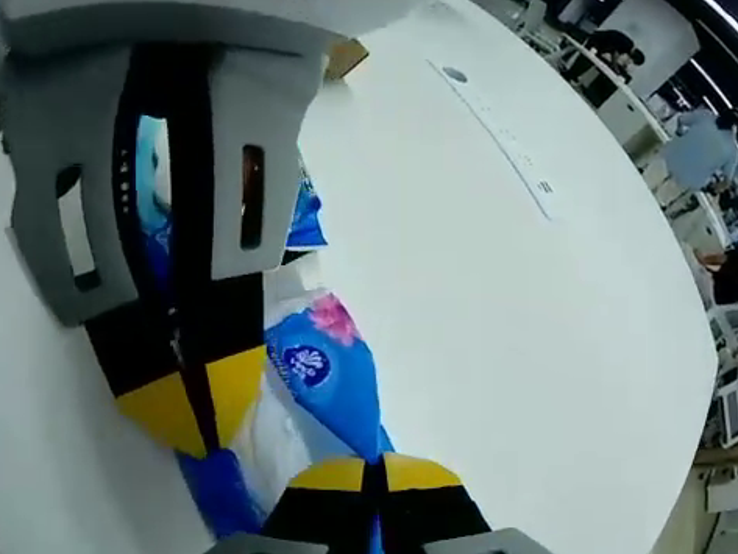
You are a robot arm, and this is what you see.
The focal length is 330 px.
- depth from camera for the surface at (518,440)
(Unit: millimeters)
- approximately 193 millimeters
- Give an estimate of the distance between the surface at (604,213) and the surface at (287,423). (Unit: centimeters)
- approximately 48.6 centimeters
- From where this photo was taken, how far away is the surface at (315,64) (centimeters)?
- approximately 7.3 centimeters
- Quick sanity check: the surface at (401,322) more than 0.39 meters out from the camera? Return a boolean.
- false
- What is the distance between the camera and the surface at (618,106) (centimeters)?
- approximately 193.9 centimeters
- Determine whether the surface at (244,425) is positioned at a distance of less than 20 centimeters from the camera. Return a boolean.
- true
